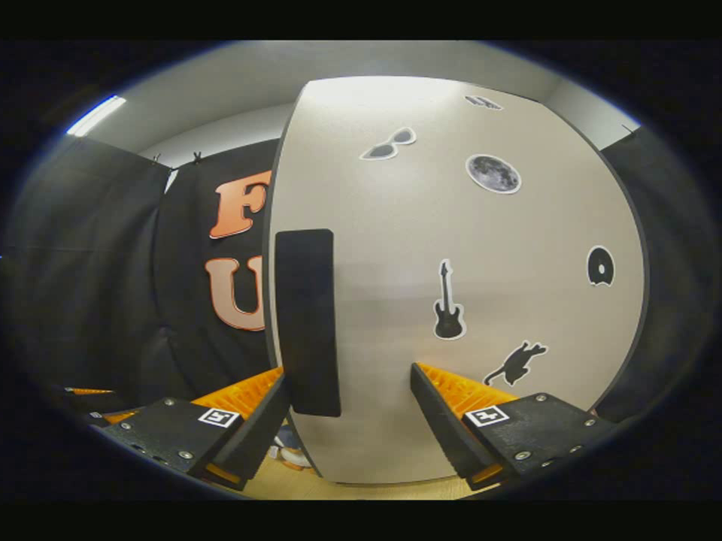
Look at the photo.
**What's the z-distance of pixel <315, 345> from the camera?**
12.0 cm

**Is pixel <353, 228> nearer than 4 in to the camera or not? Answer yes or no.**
no

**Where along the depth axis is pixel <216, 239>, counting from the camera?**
71.0 cm

